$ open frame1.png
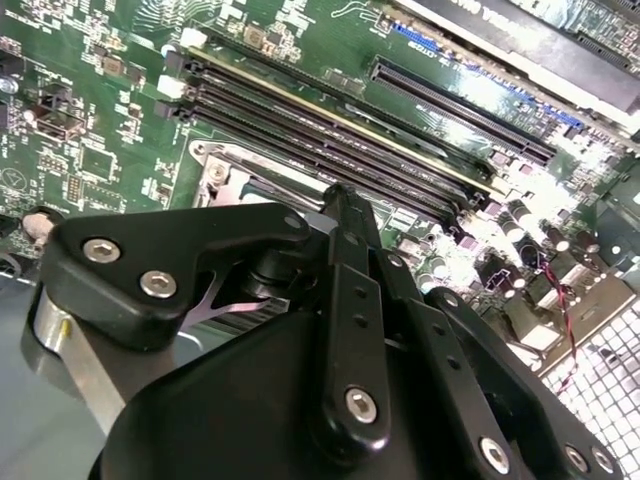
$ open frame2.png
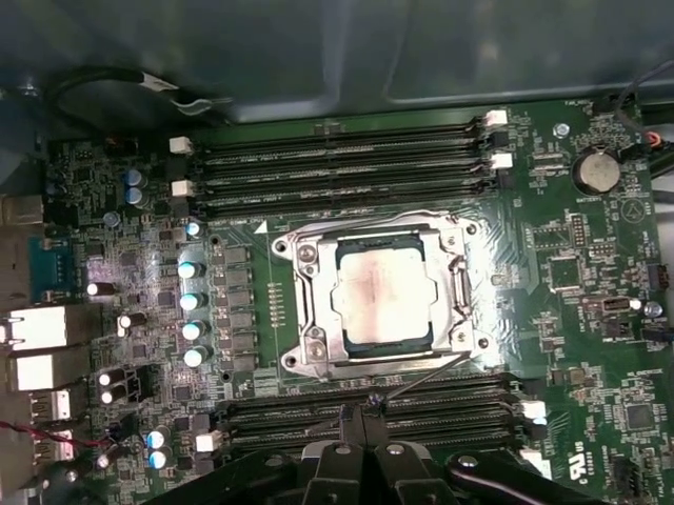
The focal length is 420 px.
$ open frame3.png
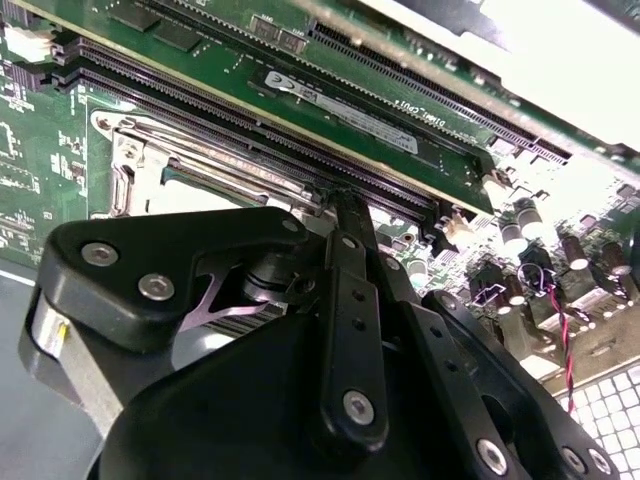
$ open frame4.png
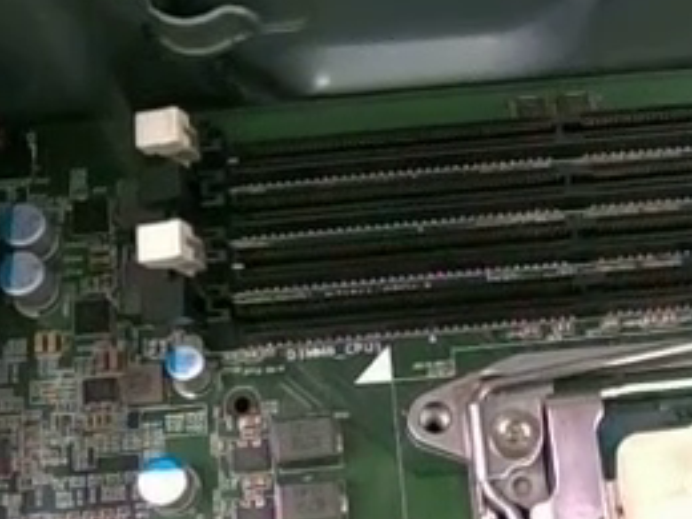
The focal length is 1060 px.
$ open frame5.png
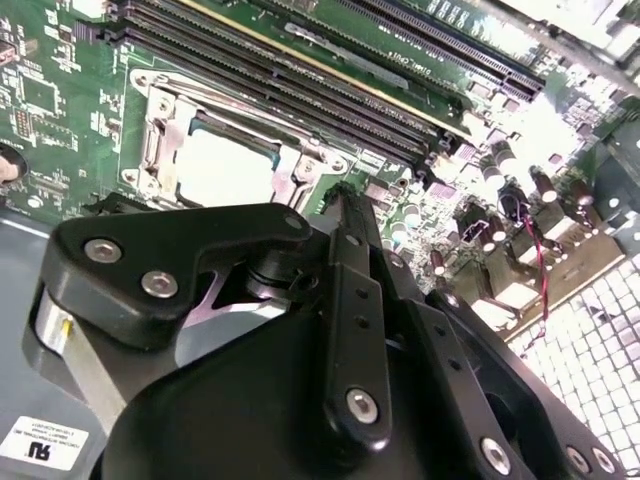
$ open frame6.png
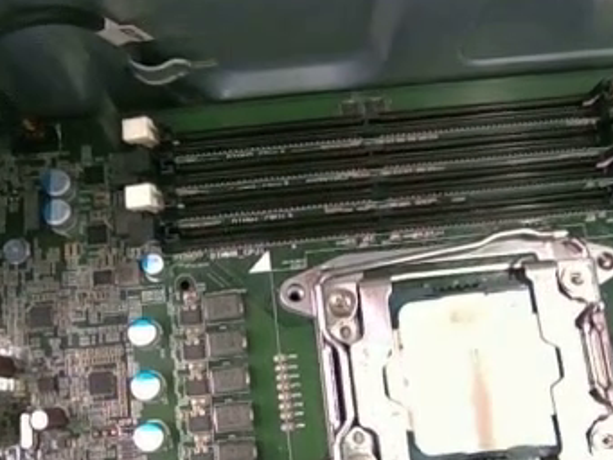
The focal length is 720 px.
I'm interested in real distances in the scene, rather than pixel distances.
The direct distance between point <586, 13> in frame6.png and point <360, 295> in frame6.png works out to 4in.
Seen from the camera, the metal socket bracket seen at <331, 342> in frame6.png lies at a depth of 8in.
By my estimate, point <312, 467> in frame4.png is 7in from the camera.
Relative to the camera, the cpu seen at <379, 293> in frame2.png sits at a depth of 8in.
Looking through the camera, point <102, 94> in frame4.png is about 8in away.
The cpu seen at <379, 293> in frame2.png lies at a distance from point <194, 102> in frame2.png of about 5in.
